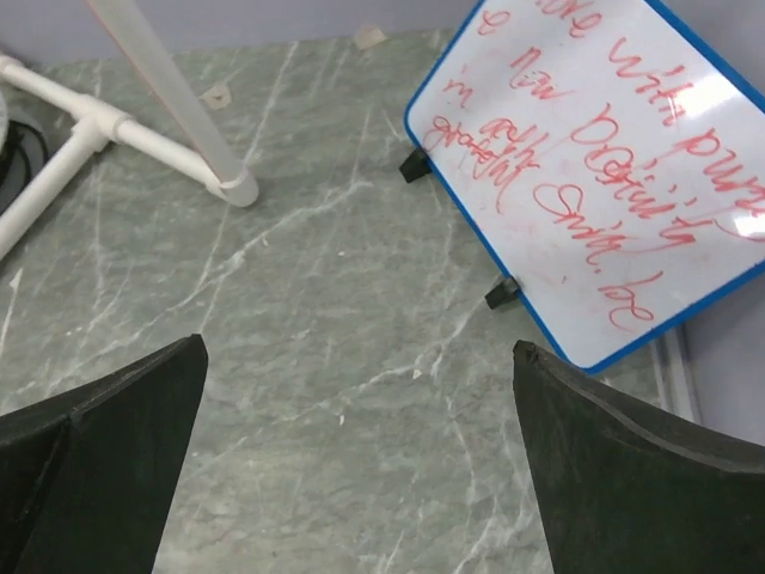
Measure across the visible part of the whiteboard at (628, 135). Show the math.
True size: about 21.2 cm
Edges: (480, 238), (728, 66)
Size in pixels = sqrt((728 - 480)^2 + (238 - 66)^2) = 302 px
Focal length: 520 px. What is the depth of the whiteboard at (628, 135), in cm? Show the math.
Depth = focal length * true size / size in pixels = 520 * 21.2 / 302 = 36.5 cm
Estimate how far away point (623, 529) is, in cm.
8.1
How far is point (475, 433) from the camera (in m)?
0.424
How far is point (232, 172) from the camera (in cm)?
46.8
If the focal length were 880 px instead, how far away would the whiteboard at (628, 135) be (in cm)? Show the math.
Depth = focal length * true size / size in pixels = 880 * 21.2 / 302 = 61.8 cm
